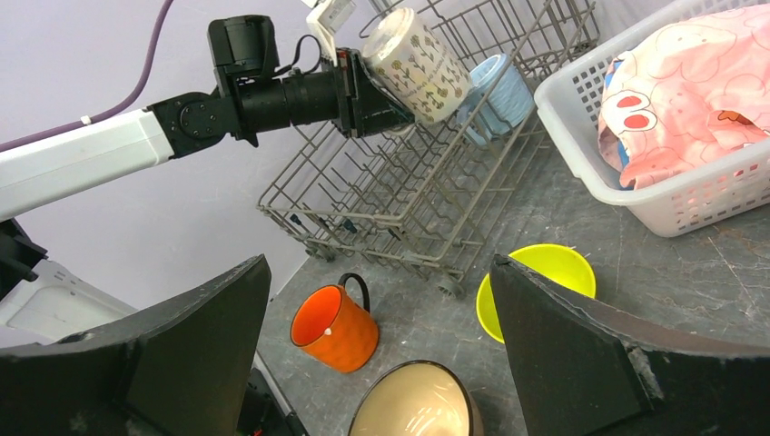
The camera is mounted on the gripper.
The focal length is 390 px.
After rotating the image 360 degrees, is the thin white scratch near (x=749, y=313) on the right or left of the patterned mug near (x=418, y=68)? right
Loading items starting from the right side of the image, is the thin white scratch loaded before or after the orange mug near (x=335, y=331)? before
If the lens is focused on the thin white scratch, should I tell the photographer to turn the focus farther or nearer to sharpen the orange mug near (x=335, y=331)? farther
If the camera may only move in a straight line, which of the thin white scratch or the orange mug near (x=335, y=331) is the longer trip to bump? the orange mug
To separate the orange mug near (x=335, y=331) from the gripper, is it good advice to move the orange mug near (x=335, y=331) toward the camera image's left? yes
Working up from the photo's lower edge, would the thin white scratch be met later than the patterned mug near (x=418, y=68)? no
